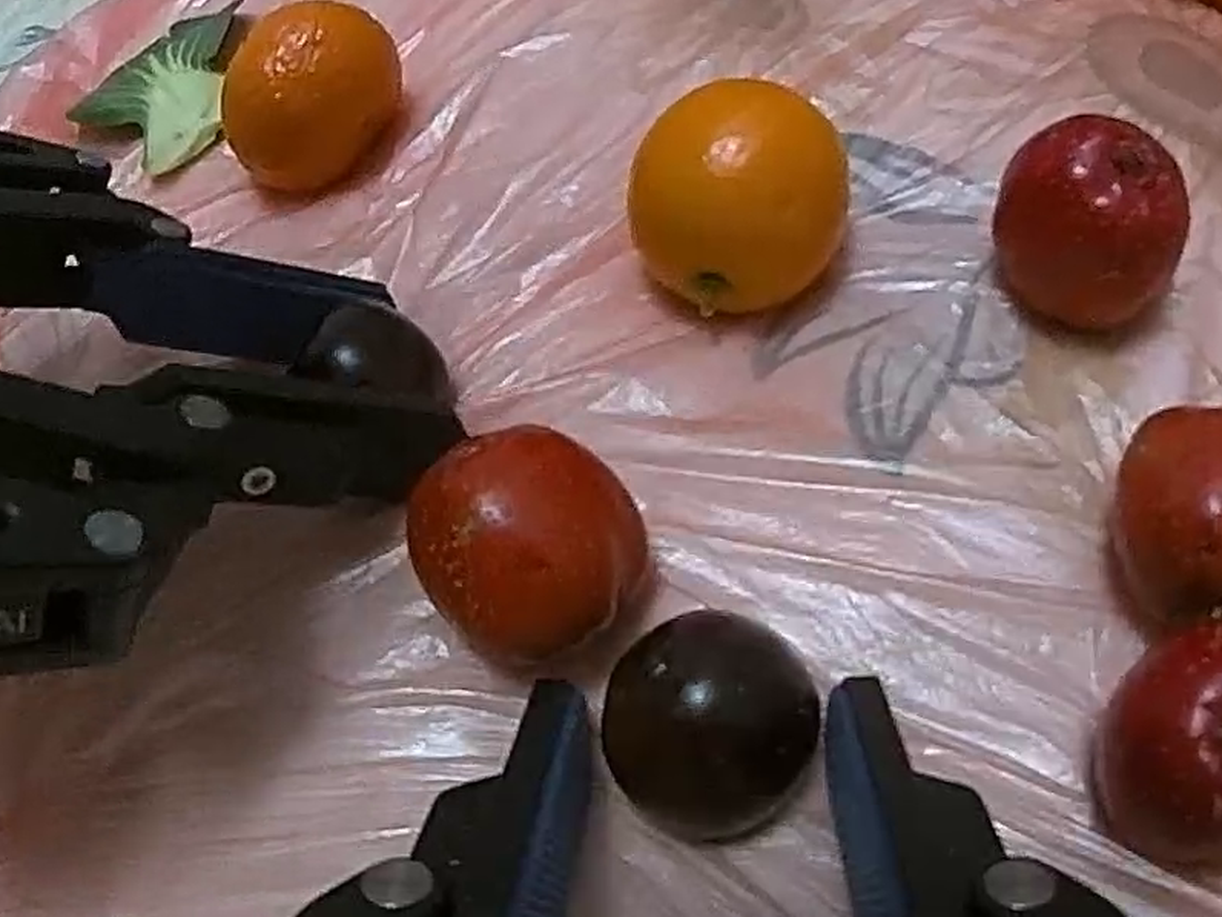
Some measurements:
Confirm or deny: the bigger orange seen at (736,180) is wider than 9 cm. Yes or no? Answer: No.
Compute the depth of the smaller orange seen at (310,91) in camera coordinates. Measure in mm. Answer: About 179 mm from the camera.
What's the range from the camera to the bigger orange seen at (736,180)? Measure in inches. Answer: It's 5.8 in away.
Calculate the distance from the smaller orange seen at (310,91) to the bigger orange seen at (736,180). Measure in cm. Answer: Best guess: 10.1 cm.
